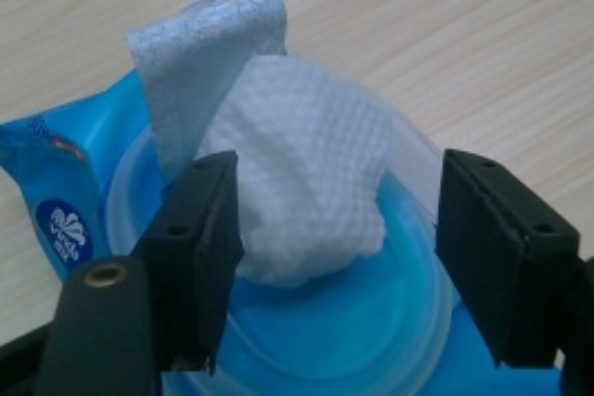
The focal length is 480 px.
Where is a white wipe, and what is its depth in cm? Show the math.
Position in the image: (301, 121)
Opposite edges: (285, 286), (299, 61)
Size in pixels = √((299 − 285)² + (286 − 61)²) = 225 px
Physical size ≈ 5.6 cm
Distance from the camera = focal length × physical size ÷ size in pixels = 480 × 5.6 ÷ 225 = 11.9 cm
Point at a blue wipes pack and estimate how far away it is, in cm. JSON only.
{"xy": [354, 348], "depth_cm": 12.5}
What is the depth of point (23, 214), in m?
0.22
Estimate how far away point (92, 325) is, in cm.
5.9
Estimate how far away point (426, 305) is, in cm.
12.7
